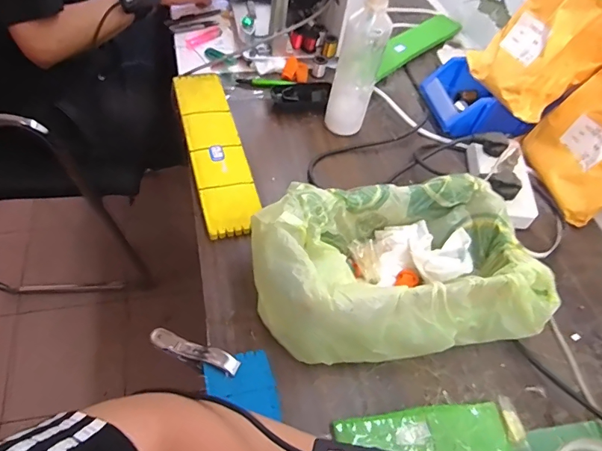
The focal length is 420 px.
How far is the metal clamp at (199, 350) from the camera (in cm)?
46.9
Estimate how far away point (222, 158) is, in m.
0.645
